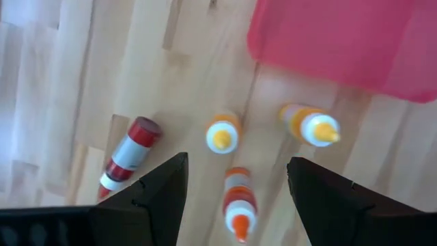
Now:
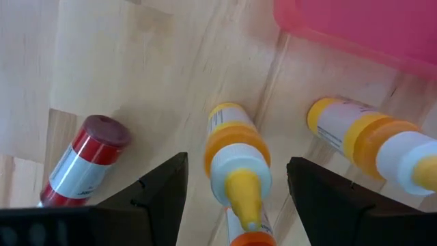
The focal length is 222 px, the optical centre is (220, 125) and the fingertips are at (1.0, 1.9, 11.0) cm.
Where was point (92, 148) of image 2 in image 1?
[140, 135]
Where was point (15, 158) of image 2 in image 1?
[88, 146]
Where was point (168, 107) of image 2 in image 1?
[187, 112]
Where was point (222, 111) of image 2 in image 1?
[221, 114]
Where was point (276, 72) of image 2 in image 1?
[254, 89]
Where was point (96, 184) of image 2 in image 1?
[140, 161]
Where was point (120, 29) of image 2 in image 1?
[158, 65]
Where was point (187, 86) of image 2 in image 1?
[199, 98]
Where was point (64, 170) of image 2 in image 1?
[122, 150]
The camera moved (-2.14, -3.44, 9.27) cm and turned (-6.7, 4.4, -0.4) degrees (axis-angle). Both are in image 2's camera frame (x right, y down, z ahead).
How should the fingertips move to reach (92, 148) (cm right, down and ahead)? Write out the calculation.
Same point in image 1: (140, 135)
Lens distortion: small
Without the rotation = (140, 135) rotated by (6.7, -4.4, 0.4) degrees = (120, 108)
Disparity in y = 108 − 148 = -40 px
Pixels from centre = 108 − 125 = -17 px
Depth = (focal length × move down − pixels from centre × move ahead) / disparity = (222 × (-3.44) − (-17) × 9.27) / (-40) = (-763.68 − (-157.59)) / (-40) = -606.09 / (-40) = 15.2 cm
Right of the camera = (x − centre x) × depth / focal length = (92 − 220) × 15.2 / 222 = -8.8 cm
Down from the camera = (y − centre y) × depth / focal length = (148 − 125) × 15.2 / 222 = 1.6 cm
Offset = (right, down, depth) − fingertips = (-8.8, 1.6, 15.2) − (1.0, 1.9, 11.0) = (-9.8, -0.3, 4.2) cm
Would closing now pinch that exact spot? no
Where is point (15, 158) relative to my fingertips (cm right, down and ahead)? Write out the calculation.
Same point in image 1: (88, 146)
Lens distortion: small
Without the rotation = (88, 146) rotated by (6.7, -4.4, 0.4) degrees = (64, 119)
Disparity in x = 64 − 15 = 49 px
Pixels from centre = 64 − 220 = -156 px
Depth = (focal length × move right − pixels from centre × move ahead) / disparity = (222 × (-2.14) − (-156) × 9.27) / 49 = (-475.08 − (-1446.12)) / 49 = 971.04 / 49 = 19.8 cm
Right of the camera ≈ -18.5 cm
Down from the camera ≈ 3.0 cm
Offset = (right, down, depth) − fingertips = (-18.5, 3.0, 19.8) − (1.0, 1.9, 11.0) = (-19.5, 1.1, 8.8) cm
Would closing now pinch that exact spot? no
